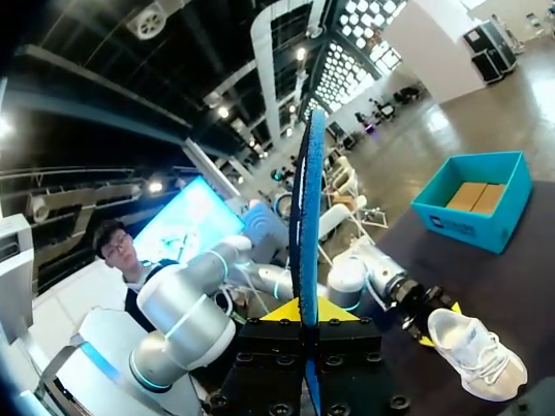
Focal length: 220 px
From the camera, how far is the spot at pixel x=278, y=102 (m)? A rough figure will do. About 7.64 m.
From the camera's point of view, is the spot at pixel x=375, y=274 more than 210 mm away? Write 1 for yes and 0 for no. 1
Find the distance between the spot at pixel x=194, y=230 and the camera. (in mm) It's about 1805 mm away.
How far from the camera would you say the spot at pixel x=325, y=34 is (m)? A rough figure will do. The spot at pixel x=325, y=34 sits about 5.62 m away.
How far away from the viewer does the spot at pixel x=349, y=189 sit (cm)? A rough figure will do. The depth is 265 cm.
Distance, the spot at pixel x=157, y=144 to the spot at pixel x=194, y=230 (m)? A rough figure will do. Approximately 5.10 m.
